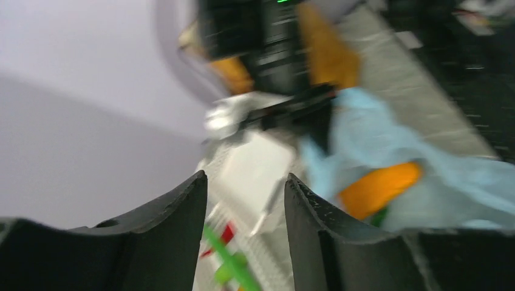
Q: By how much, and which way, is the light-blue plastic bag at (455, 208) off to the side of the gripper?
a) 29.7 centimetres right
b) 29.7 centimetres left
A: a
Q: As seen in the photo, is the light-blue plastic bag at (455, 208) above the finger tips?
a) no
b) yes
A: a
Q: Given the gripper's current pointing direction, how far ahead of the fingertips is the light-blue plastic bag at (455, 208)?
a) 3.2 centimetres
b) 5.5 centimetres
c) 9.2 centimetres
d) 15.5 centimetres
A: c
